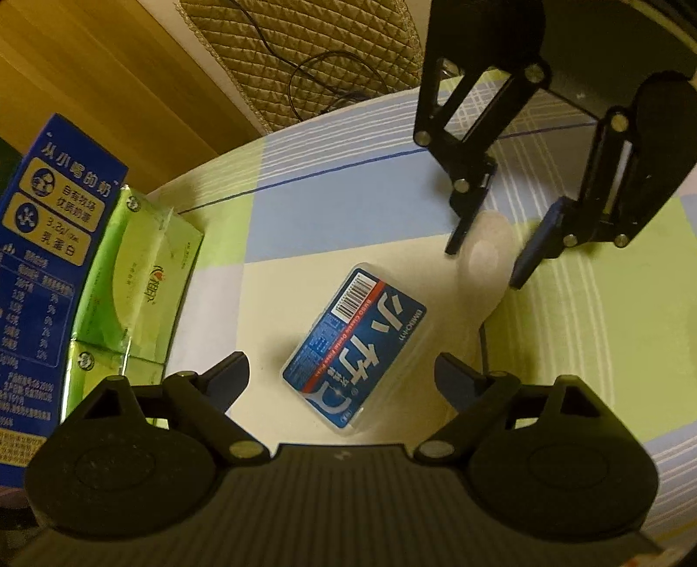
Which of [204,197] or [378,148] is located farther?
[204,197]

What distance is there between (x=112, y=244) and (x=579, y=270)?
0.322 m

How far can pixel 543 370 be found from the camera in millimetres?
146

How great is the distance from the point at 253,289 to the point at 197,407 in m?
0.174

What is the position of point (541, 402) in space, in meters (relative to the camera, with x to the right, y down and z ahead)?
(0.059, 0.037, 0.079)

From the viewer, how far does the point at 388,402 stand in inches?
6.86

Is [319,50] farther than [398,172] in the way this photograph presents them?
Yes

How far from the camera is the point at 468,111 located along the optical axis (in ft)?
0.745

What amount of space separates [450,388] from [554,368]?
77 millimetres

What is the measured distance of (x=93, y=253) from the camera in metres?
0.196

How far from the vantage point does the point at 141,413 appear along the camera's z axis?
0.214 feet

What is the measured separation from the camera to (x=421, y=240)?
20.4 centimetres

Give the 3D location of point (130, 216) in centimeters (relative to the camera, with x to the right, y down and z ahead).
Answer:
(-17.1, -4.9, 21.8)

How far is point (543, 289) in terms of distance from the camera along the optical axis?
16.1cm

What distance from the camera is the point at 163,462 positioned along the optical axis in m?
0.050

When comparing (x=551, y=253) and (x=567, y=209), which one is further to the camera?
(x=551, y=253)

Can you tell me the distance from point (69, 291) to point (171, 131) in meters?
0.488
